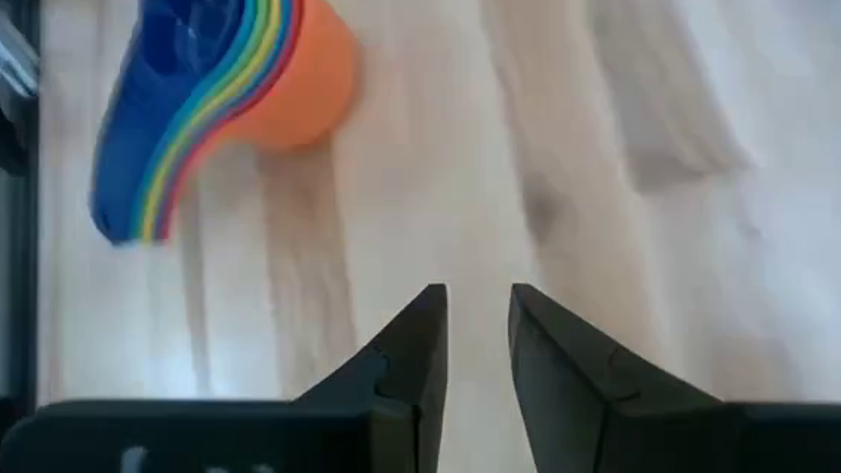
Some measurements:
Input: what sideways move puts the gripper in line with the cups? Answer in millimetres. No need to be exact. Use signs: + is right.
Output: -96
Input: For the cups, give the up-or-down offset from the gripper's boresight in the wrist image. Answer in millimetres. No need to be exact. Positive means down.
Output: -43
